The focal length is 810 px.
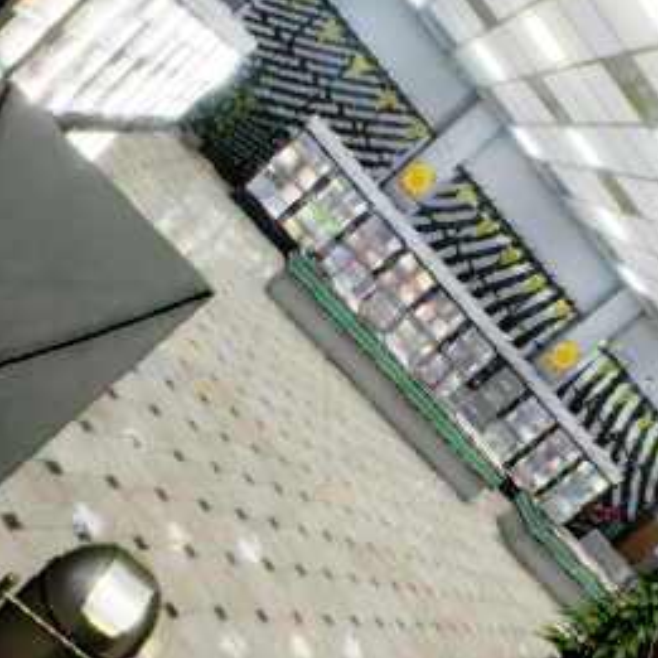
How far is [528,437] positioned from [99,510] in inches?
555

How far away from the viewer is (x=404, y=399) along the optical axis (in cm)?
1270

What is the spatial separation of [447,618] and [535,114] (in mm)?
8661

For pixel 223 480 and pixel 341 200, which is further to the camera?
pixel 341 200

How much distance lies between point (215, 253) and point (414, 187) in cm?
661

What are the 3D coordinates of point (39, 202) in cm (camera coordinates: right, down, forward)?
(-88, -38, 260)

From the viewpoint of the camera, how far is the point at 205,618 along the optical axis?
449 cm

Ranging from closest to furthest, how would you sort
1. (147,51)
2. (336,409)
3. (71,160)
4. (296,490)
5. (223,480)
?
(71,160) → (223,480) → (296,490) → (147,51) → (336,409)

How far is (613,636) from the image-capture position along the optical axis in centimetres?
842

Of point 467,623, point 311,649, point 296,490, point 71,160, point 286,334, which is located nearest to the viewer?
point 71,160

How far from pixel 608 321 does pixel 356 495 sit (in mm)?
10925

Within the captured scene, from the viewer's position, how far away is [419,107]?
16672 millimetres

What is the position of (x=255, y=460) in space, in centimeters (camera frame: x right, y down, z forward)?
(-60, 114, 690)

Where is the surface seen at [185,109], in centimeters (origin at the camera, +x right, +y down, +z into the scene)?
(-256, -395, 1538)

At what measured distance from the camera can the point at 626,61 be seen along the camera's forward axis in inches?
322

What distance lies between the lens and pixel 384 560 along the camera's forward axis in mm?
7680

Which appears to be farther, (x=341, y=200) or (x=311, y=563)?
(x=341, y=200)

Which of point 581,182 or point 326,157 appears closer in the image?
point 581,182

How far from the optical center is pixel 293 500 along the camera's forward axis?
6.92 meters

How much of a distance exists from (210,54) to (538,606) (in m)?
9.62

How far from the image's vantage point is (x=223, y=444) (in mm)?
6562

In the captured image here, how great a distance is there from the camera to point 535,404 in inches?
697

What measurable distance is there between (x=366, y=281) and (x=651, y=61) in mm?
9172
